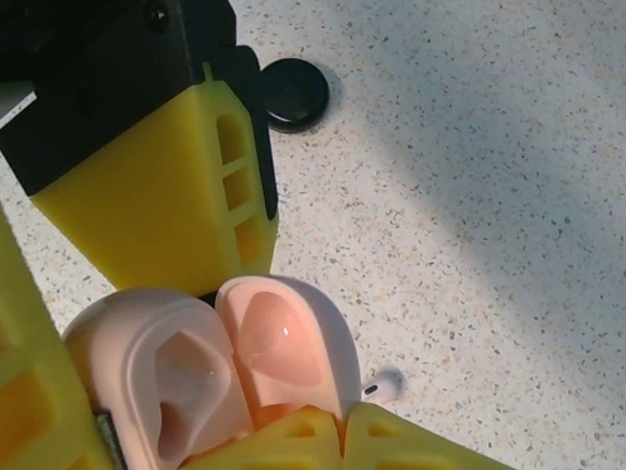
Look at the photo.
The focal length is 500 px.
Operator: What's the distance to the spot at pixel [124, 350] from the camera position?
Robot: 76 millimeters
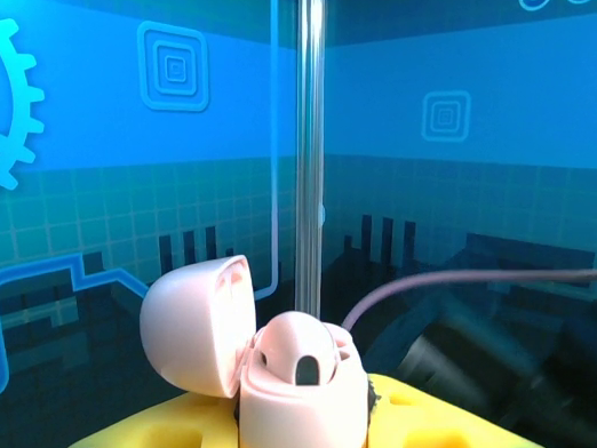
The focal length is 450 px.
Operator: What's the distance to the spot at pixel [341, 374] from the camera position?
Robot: 71 millimeters
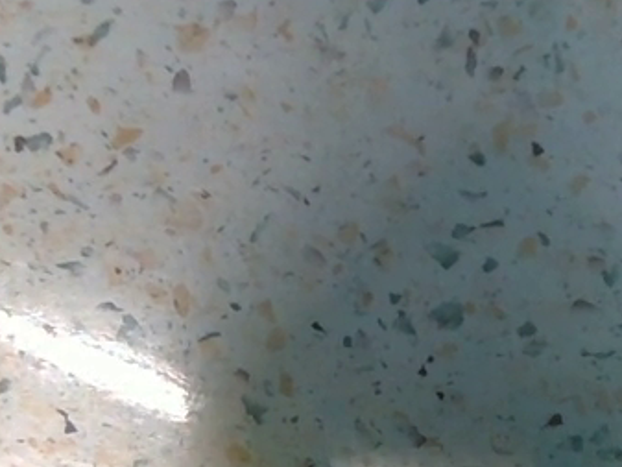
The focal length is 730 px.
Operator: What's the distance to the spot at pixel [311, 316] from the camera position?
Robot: 83 millimeters
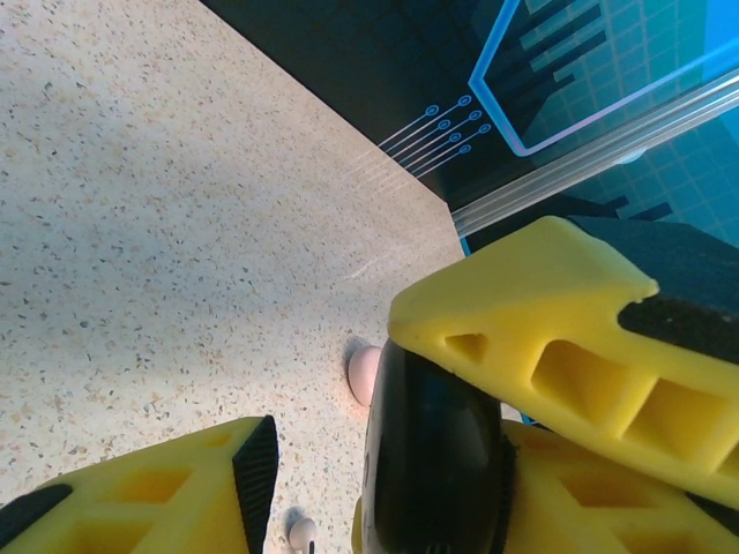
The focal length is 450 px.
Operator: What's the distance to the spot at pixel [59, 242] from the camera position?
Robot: 197 millimeters
